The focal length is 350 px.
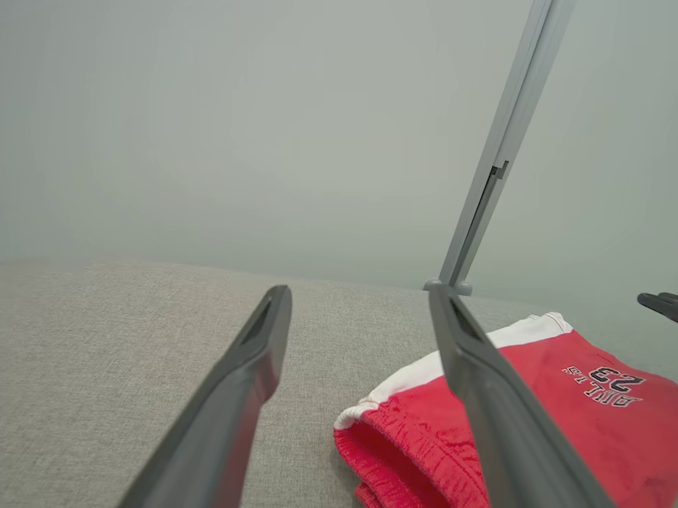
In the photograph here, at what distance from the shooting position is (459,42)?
545mm

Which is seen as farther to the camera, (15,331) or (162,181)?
(162,181)

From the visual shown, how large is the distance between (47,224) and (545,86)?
89.9cm

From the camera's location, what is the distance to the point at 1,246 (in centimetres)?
64.8

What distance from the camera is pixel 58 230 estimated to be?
64.1 centimetres

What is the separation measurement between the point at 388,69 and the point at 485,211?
1.054 feet

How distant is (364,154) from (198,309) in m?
0.403

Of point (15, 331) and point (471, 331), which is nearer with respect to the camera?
point (471, 331)

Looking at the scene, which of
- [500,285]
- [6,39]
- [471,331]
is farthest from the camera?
[500,285]

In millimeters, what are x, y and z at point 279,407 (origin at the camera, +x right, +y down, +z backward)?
(-40, 103, -232)

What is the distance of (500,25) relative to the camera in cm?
53.6

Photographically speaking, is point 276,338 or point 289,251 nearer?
point 276,338

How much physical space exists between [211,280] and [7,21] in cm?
49.9

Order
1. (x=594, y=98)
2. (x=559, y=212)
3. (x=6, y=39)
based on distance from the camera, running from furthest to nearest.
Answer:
1. (x=559, y=212)
2. (x=594, y=98)
3. (x=6, y=39)

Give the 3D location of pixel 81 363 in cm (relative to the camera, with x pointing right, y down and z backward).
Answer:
(-17.9, 7.7, -24.8)

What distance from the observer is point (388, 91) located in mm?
571

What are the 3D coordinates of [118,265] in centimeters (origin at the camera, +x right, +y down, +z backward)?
(-23.2, 1.2, -38.3)

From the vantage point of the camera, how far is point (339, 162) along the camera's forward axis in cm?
61.6

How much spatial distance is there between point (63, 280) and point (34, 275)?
0.029 meters

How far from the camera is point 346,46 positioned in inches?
21.31

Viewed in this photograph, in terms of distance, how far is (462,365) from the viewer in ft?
0.249

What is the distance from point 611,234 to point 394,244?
0.485m

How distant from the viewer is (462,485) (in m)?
0.142
